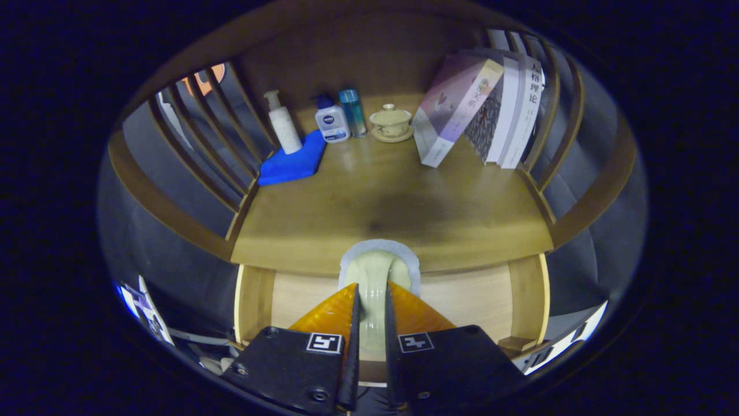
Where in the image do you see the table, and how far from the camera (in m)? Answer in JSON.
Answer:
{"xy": [404, 203], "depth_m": 0.268}

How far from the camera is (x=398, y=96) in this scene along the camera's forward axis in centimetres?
32.0

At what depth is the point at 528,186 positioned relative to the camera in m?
0.240

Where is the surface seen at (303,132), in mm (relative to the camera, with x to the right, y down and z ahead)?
(-178, -226, 400)

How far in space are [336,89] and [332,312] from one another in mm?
418

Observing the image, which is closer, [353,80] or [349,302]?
[349,302]

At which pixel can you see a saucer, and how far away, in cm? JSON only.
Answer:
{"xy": [390, 139], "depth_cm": 34.8}

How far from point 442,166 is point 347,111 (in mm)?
228

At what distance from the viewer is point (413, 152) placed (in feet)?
1.102

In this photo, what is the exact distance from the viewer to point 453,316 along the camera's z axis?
0.242 m

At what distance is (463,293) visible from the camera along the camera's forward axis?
0.263m

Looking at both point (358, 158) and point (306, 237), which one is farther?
point (358, 158)

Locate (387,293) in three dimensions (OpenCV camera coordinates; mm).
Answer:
(9, 66, 118)

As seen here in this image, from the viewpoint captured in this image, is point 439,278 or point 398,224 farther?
point 439,278

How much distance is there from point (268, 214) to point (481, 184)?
0.371 meters

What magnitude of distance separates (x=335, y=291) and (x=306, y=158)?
0.298 m

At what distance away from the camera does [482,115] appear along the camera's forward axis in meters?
0.240

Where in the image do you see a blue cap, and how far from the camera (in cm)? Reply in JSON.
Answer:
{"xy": [325, 101], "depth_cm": 29.8}

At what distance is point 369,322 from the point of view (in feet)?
0.350

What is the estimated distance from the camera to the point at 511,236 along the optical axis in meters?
0.206
